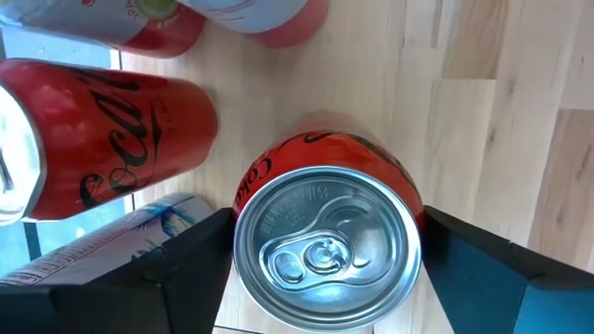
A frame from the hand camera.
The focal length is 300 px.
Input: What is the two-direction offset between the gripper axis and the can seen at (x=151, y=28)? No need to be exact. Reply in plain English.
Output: Move 8cm left and 7cm up.
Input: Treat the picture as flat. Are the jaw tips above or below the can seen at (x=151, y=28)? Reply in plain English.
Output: The jaw tips appear below the can seen at (x=151, y=28) in the picture.
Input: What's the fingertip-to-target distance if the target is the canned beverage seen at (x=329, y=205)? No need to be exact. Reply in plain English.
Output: approx 3cm
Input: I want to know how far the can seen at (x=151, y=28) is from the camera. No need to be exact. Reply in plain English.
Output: The depth is 15cm.
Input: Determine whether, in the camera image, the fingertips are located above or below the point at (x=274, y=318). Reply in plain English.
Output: The fingertips appear above the point at (x=274, y=318) in the camera image.
